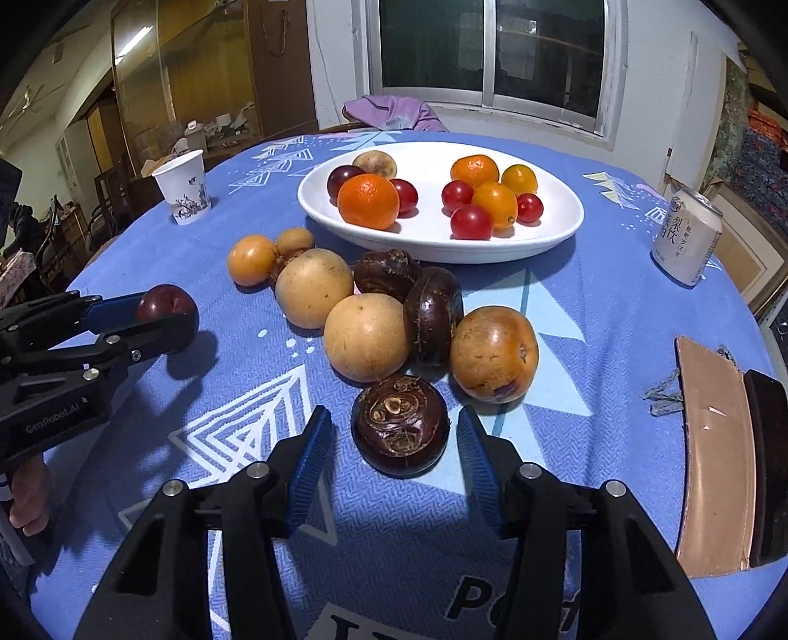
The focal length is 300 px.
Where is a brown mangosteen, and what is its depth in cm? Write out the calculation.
Pixel: (400, 426)
Opposite edges: (358, 449), (445, 406)
Size in the image = √((445 - 358)² + (449 - 406)²) = 97 px
True size ≈ 3.8 cm
Depth = focal length × true size / size in the image = 300 × 3.8 / 97 = 11.8 cm
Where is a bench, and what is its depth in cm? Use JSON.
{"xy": [567, 320], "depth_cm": 17.0}
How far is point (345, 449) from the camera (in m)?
0.126
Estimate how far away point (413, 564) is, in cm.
9.1
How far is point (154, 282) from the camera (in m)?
0.219
